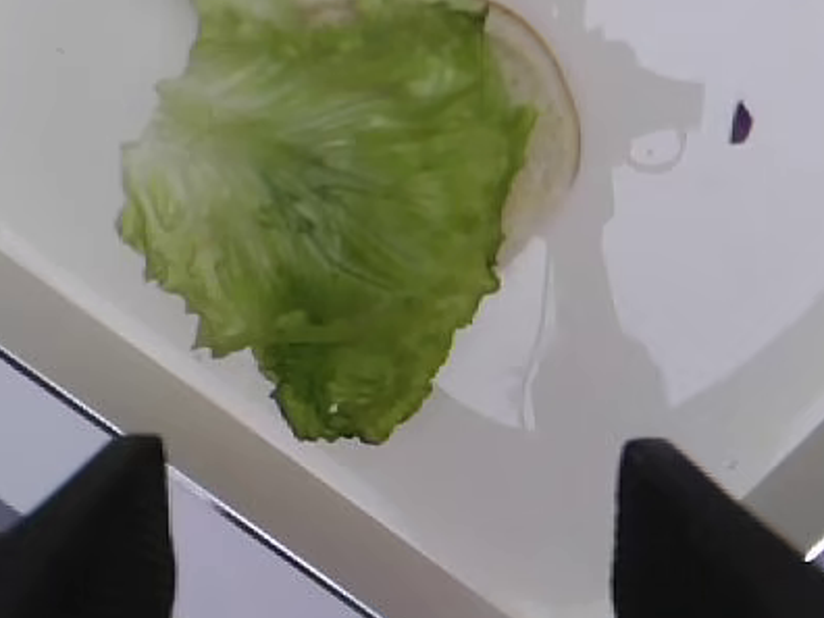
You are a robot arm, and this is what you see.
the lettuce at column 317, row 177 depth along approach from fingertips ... 111 mm
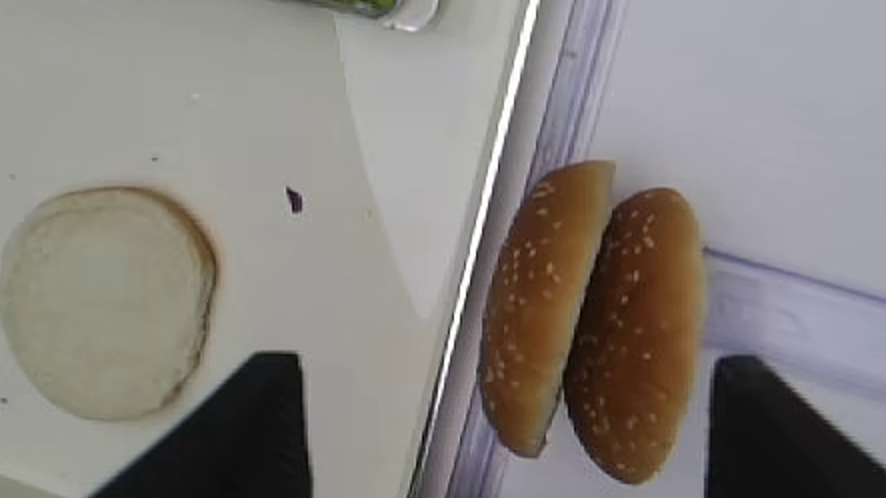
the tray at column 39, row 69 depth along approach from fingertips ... 280 mm
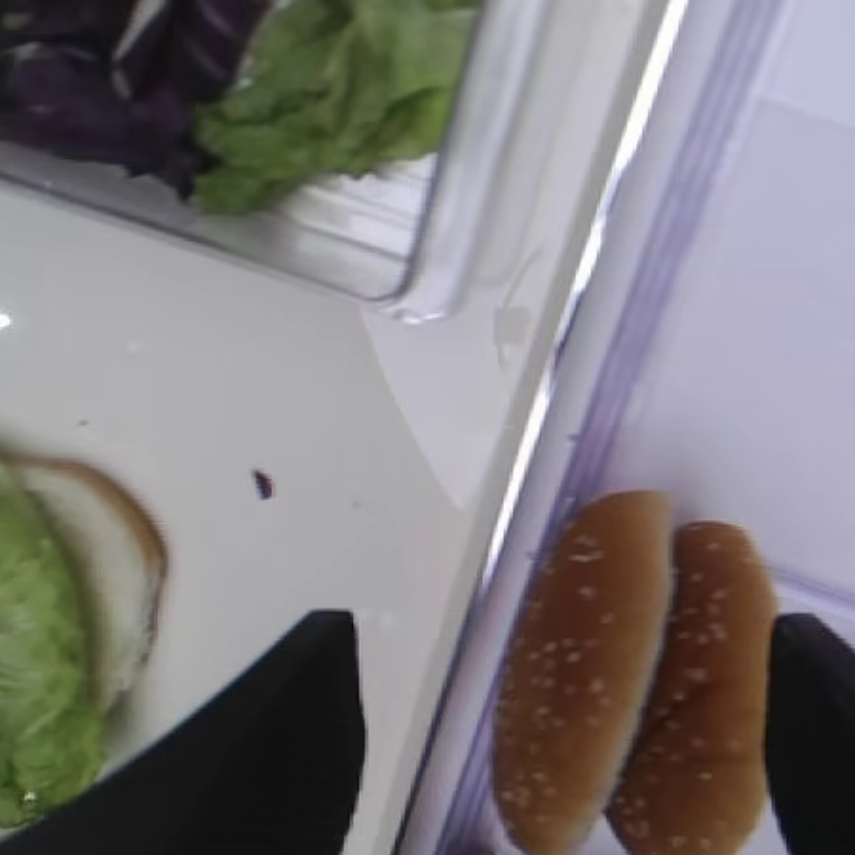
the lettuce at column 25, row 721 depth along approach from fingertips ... 128 mm
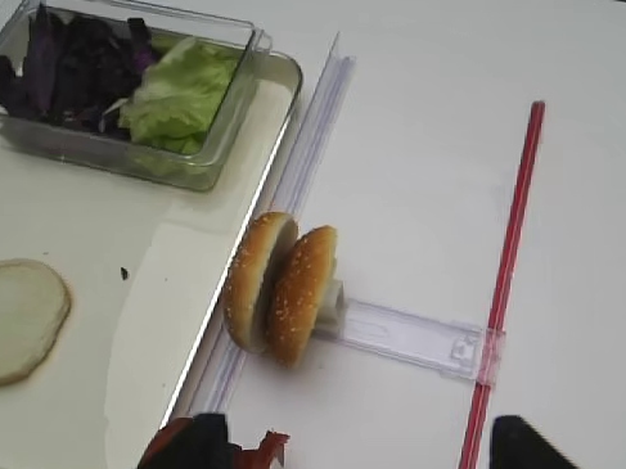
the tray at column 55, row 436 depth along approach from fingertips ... 239 mm
